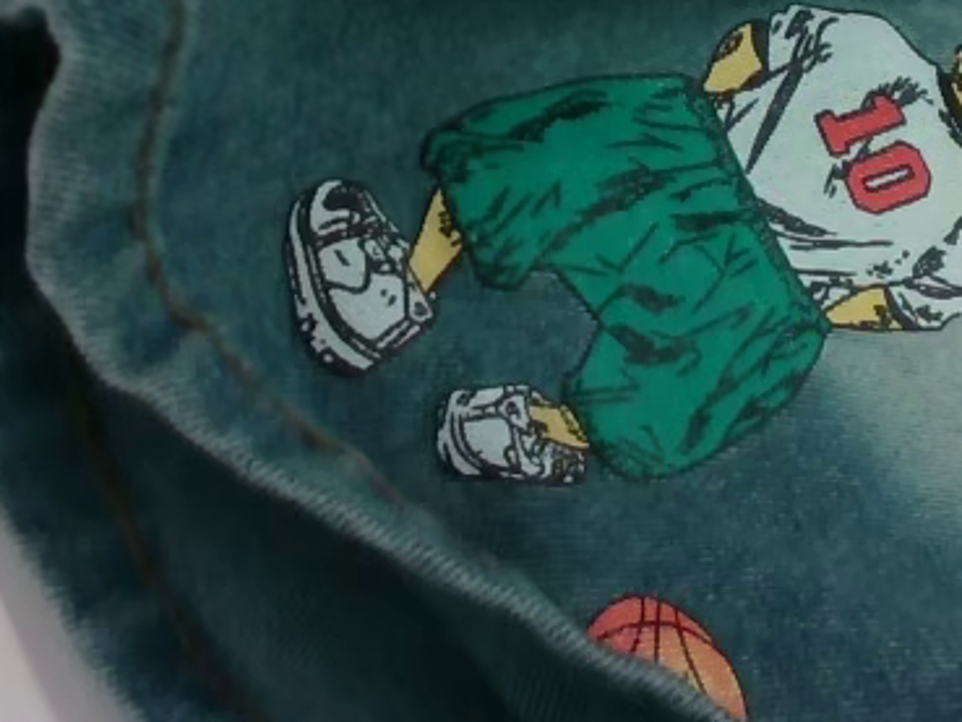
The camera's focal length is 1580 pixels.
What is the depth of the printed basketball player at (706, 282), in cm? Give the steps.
Real size: about 5.7 cm
Edge pixels: (605, 78), (772, 414)
Size in the image = sqrt((772 - 605)^2 + (414 - 78)^2) = 375 px
Distance from the camera = focal length * real size / size in the image = 1580 * 5.7 / 375 = 24.0 cm
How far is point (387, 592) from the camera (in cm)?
18.7
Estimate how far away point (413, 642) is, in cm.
18.8
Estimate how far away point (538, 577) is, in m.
0.207
